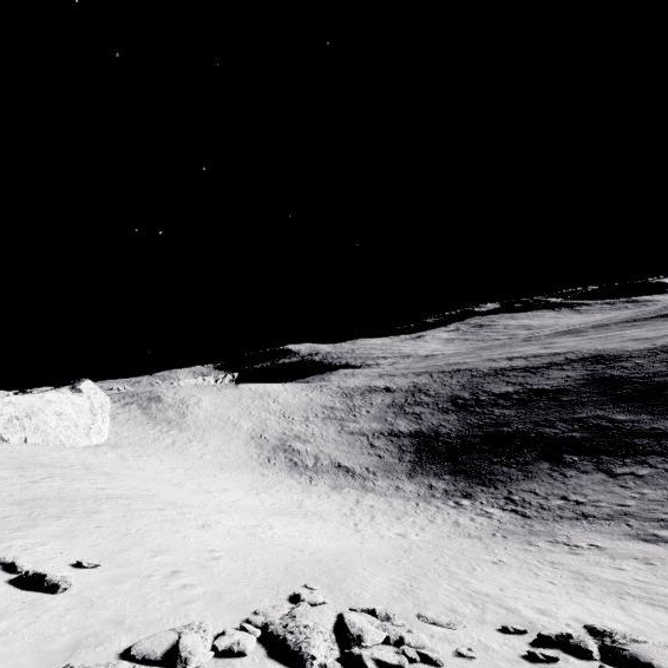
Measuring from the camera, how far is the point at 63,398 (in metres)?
40.7

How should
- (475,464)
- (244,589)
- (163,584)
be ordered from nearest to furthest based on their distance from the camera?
(163,584), (244,589), (475,464)

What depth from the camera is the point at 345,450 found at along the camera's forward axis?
54531mm

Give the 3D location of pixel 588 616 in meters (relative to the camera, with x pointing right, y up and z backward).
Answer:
(8.37, -9.41, -12.22)

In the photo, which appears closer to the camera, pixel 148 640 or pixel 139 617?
pixel 148 640

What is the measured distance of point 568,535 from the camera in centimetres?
2404

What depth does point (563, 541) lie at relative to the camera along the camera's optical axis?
2315 cm

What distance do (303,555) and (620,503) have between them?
82.0 ft

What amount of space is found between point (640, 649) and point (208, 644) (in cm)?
1029

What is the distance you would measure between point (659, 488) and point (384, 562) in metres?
24.2

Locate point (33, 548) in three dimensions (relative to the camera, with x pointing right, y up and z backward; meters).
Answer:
(-9.65, -6.94, -11.56)

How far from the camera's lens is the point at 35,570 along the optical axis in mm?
9612

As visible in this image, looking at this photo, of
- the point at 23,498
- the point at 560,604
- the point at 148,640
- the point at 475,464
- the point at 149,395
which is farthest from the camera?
the point at 149,395

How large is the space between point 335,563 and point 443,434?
4283 centimetres

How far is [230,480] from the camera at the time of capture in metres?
39.9

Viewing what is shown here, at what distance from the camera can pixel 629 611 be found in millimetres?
12619

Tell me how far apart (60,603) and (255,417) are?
5907cm

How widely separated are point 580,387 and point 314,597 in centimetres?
6227

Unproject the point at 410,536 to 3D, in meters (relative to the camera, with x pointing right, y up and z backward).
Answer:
(5.34, -14.49, -26.17)

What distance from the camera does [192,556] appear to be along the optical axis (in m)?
13.7

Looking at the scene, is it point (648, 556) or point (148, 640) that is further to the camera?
point (648, 556)

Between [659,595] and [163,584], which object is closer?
[163,584]

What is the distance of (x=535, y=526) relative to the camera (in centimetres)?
2679
